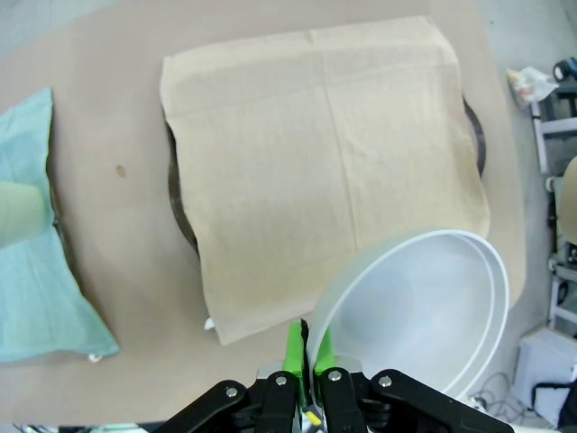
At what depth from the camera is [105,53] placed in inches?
12.65

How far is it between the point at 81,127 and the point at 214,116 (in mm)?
164

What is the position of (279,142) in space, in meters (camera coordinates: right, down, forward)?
(-0.006, -0.098, 0.389)

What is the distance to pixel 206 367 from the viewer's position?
1.338 feet

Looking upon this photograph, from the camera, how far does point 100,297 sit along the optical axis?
35.6 centimetres

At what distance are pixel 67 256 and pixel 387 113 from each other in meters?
0.465

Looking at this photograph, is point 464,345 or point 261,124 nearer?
point 464,345

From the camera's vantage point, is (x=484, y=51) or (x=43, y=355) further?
(x=484, y=51)

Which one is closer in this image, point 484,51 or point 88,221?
point 88,221

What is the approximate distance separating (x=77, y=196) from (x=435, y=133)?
50.0 cm

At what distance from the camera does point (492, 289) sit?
0.154m

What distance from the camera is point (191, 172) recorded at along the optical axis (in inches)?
14.14

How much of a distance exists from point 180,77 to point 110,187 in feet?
0.503

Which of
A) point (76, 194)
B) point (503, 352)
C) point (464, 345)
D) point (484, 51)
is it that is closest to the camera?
point (464, 345)

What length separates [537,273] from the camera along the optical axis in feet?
5.044

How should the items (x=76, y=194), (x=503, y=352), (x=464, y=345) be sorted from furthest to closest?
1. (x=503, y=352)
2. (x=76, y=194)
3. (x=464, y=345)

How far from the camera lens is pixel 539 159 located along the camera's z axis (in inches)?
58.89

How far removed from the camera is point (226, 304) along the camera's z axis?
1.274 ft

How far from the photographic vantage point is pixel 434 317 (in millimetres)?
164

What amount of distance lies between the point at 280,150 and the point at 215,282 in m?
0.177

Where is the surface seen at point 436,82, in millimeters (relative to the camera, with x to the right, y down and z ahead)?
(236, -218, 437)

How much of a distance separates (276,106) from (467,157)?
315 mm

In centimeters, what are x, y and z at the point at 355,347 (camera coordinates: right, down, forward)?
(3.7, 6.5, 16.0)
